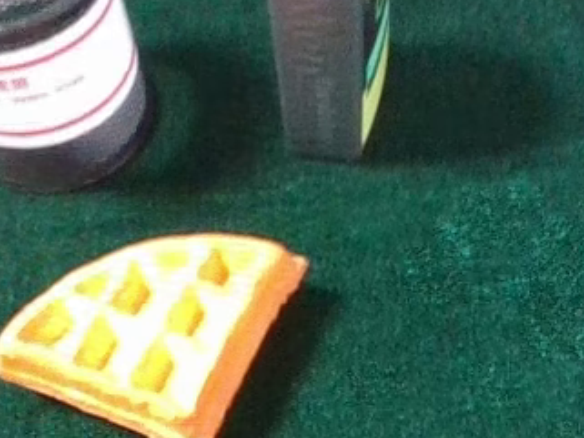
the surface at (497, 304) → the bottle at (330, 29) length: 12.4 centimetres
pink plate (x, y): not in frame
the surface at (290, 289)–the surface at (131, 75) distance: 11.7 centimetres
